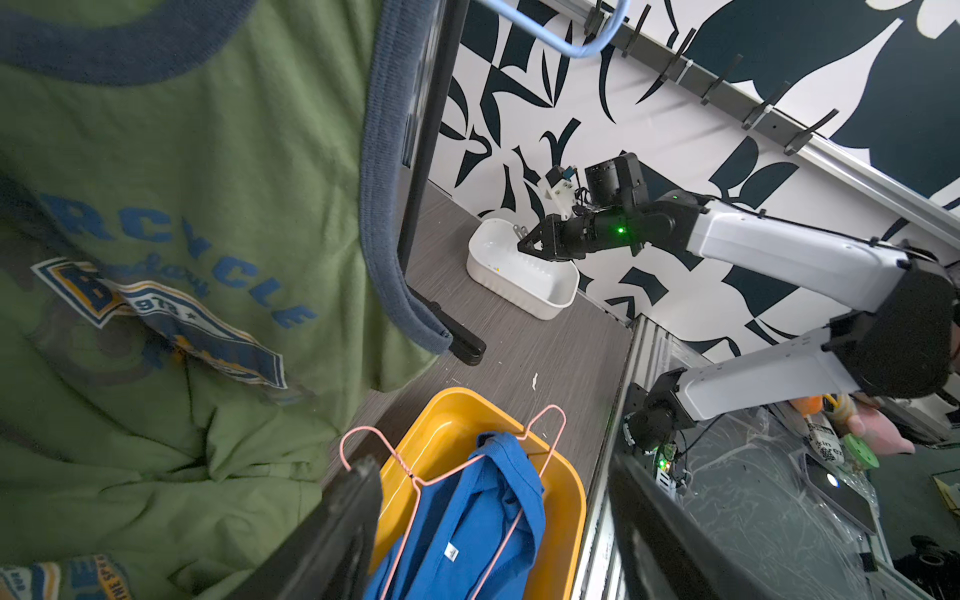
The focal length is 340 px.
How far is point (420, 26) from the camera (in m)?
0.12
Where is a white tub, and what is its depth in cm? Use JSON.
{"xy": [495, 240], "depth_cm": 80.3}
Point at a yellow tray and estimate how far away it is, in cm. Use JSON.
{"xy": [458, 415], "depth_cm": 50.9}
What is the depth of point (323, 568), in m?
0.07
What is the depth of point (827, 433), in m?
0.74
